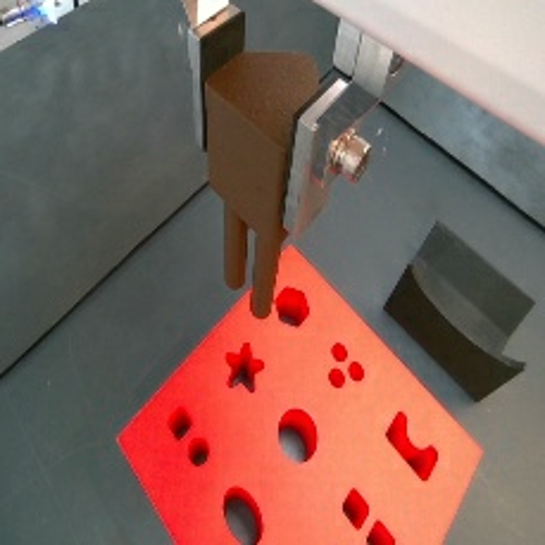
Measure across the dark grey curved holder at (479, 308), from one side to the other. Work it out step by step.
Actual size ≈ 11.1 cm
Edges: (426, 350), (500, 276)
Size in the image = √((500 − 426)² + (350 − 276)²) = 105 px
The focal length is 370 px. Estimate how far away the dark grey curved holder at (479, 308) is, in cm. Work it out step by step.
Distance from the camera = focal length × actual size / size in the image = 370 × 11.1 / 105 = 39.1 cm
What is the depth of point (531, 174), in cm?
49.5
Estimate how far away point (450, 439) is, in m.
0.330
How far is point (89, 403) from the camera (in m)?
0.382
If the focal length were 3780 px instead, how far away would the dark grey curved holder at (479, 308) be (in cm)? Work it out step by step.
Distance from the camera = focal length × actual size / size in the image = 3780 × 11.1 / 105 = 399.6 cm
